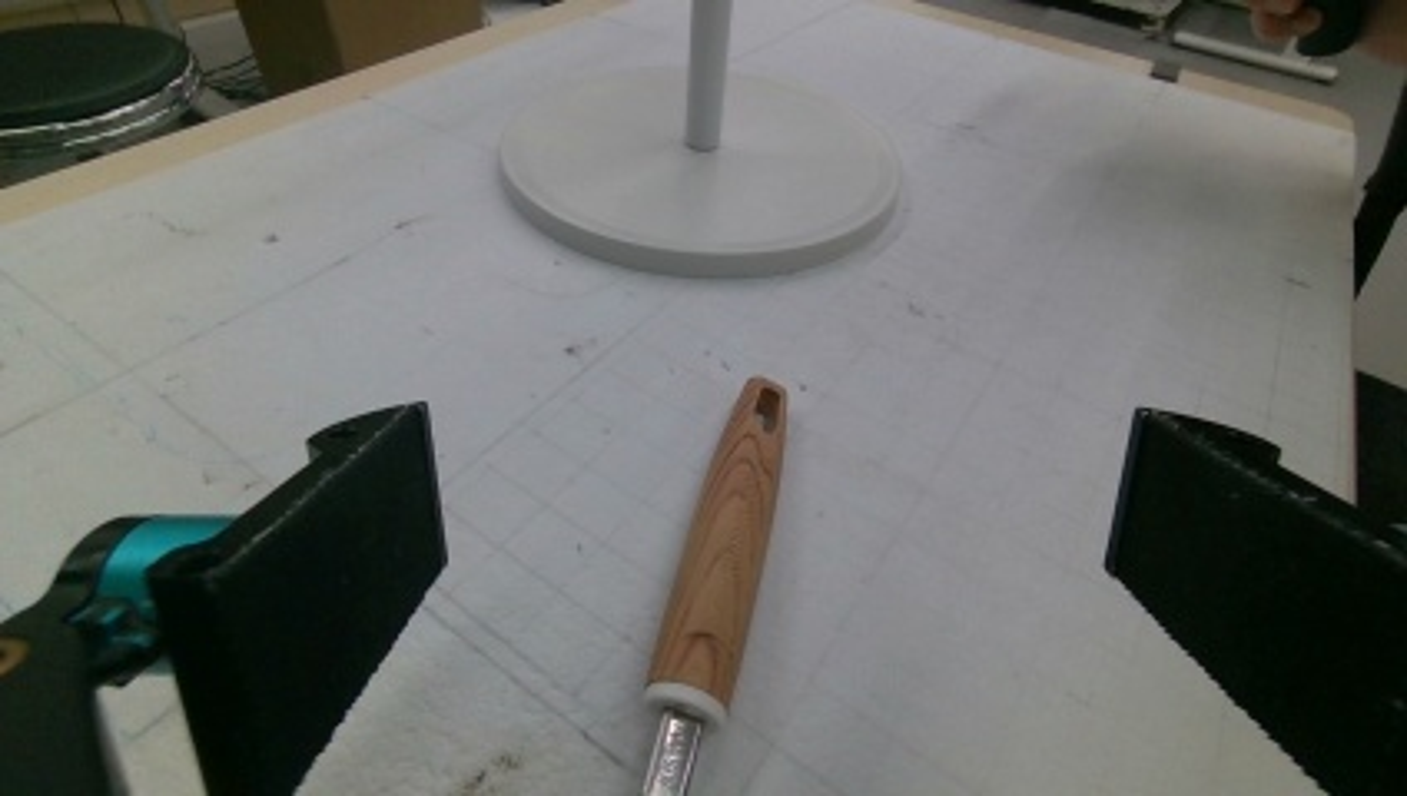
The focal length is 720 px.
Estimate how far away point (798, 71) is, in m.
0.497
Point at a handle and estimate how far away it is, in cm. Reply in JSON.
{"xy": [705, 621], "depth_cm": 17.7}
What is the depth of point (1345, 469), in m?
0.261
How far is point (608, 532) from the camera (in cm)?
21.9
